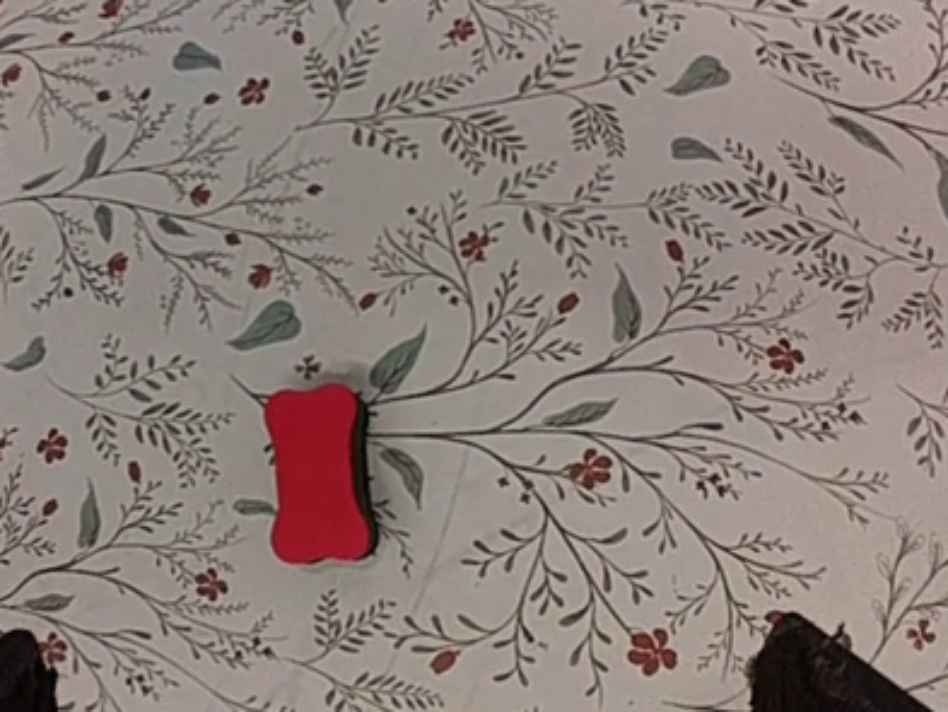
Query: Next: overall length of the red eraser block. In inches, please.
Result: 2.6 inches
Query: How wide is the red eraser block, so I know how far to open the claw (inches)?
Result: 1.3 inches
